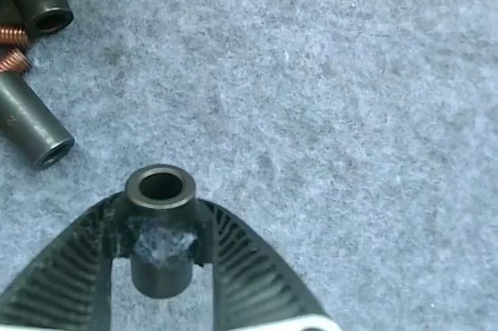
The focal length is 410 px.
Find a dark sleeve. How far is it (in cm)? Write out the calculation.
Position in the image: (160, 187)
Edge pixels: (152, 165), (179, 294)
Size in pixels = √((179 - 152)² + (294 - 165)²) = 132 px
Real size ≈ 3.7 cm
Depth = focal length · real size / size in pixels = 410 · 3.7 / 132 = 11.5 cm
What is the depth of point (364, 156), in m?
0.155
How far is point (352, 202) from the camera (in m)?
0.153
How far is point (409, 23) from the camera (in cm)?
16.2
